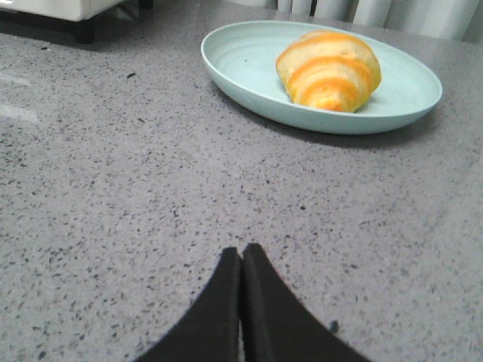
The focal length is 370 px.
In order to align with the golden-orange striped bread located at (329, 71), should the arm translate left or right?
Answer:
Right
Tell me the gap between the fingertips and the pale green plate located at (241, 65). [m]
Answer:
0.271 meters
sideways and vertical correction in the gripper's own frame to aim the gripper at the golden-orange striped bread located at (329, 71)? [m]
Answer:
0.064 meters right; 0.045 meters up
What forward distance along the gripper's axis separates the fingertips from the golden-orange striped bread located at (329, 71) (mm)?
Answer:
181 millimeters
